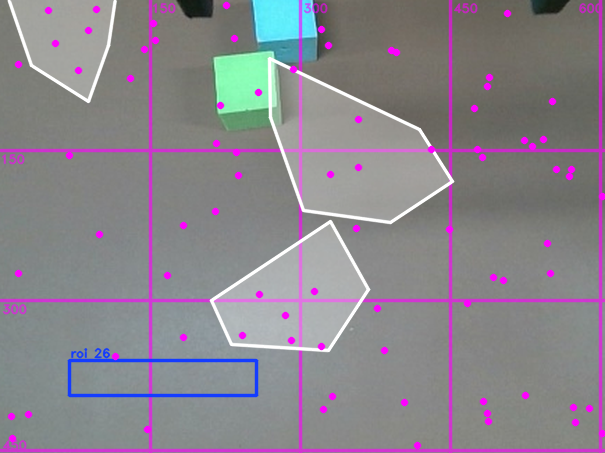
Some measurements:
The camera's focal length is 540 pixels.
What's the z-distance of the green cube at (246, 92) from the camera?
That's 0.528 metres.
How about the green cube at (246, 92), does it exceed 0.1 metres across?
no
